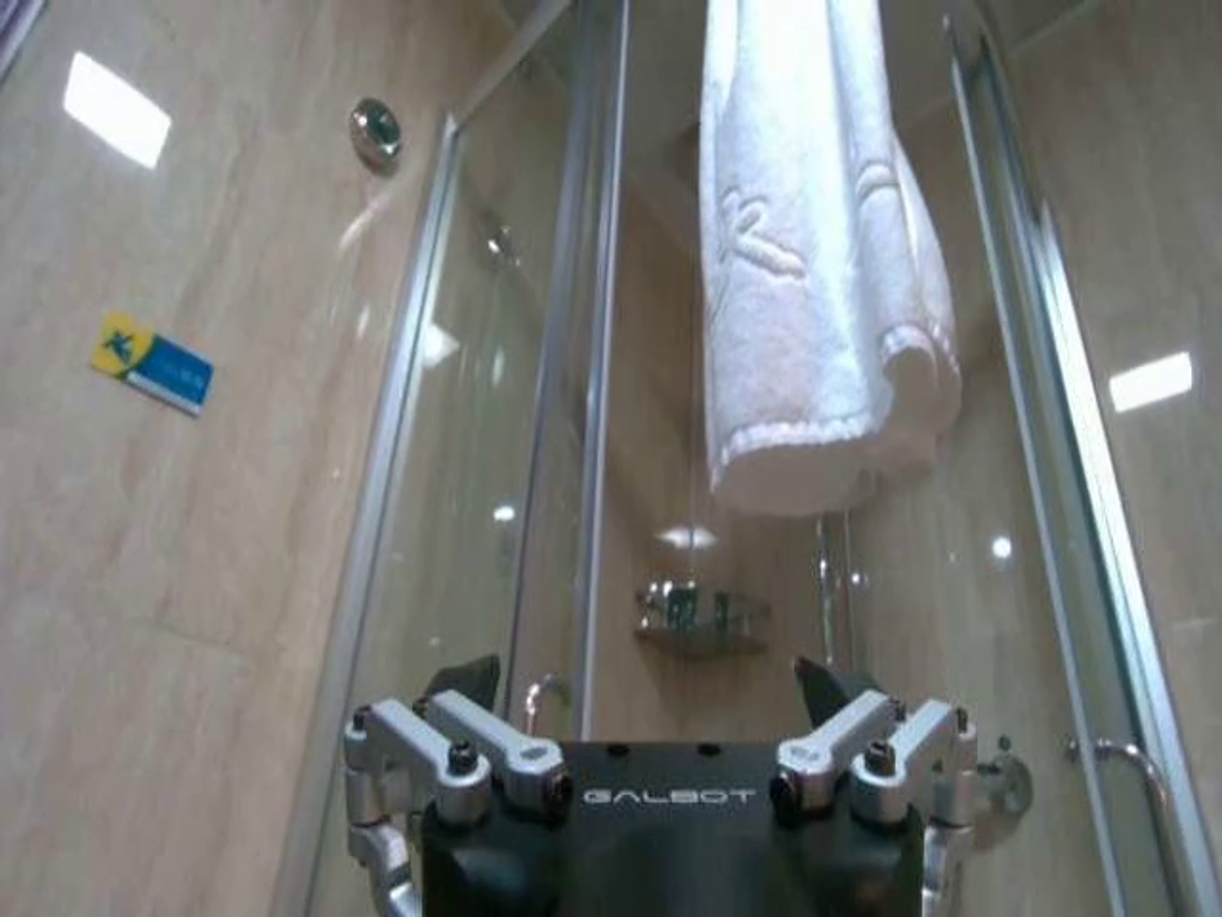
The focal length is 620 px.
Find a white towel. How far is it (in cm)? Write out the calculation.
Location: (829, 319)
Edge pixels: (704, 259), (940, 253)
Span in pixels = √((940 - 704)² + (259 - 253)²) = 236 px
Actual span ≈ 20.3 cm
Distance from the camera = focal length × actual span / span in pixels = 620 × 20.3 / 236 = 53.3 cm
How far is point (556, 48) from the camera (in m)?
1.039
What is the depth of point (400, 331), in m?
1.039
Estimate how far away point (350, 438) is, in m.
0.951
